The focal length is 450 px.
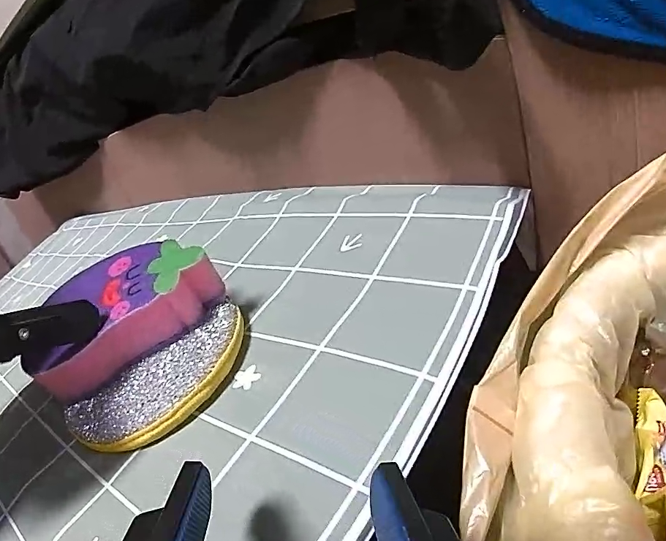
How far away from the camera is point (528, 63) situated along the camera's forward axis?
204 millimetres

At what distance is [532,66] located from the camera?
0.204 meters

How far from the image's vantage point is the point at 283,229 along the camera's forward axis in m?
0.289

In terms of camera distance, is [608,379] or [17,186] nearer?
[608,379]

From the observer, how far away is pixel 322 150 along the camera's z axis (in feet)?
1.035

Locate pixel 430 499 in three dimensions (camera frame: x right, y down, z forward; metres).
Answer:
(0.036, 0.078, 0.139)

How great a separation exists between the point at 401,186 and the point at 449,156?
39 mm

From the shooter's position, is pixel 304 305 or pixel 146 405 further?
pixel 304 305

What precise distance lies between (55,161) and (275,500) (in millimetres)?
517

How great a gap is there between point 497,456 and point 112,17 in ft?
1.213

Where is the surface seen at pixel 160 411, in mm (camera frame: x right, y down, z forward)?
(-71, 57, 169)

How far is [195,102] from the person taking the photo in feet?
1.003

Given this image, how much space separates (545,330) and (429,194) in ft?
0.427

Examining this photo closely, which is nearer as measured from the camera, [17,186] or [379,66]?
[379,66]

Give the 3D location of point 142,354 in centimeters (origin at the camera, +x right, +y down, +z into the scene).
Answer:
(-8.7, 3.7, 18.8)

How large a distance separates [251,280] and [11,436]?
6.95 inches

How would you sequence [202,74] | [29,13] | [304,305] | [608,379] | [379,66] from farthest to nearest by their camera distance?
[29,13] > [202,74] > [379,66] > [304,305] > [608,379]

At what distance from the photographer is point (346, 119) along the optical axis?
28.9 cm

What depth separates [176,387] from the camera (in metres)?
0.175

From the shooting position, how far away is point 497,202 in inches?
9.25

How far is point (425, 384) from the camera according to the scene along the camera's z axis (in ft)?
0.520

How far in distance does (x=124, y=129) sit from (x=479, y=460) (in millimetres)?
441

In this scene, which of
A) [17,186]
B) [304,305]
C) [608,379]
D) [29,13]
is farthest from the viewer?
[17,186]
